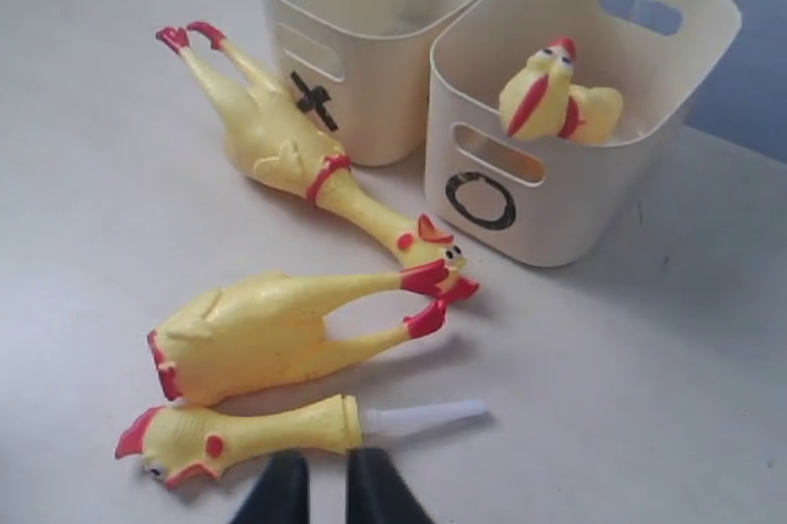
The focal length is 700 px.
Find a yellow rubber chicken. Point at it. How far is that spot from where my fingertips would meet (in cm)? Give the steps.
Where the fingertips would meet: pixel (324, 499), depth ~ 12.0 cm
Yellow rubber chicken: pixel (274, 143), depth ~ 59.1 cm
Ahead = object depth - fingertip depth = 59.1 - 12.0 = 47.1 cm
Right of the fingertips ~ -4.4 cm
Down from the fingertips ~ -17.4 cm
Distance = sqrt(ahead**2 + right**2 + down**2) = sqrt(47.1**2 + (-4.4)**2 + (-17.4)**2) = 50.4 cm
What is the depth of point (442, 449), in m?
0.503
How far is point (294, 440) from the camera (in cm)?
48.4
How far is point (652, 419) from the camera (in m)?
0.515
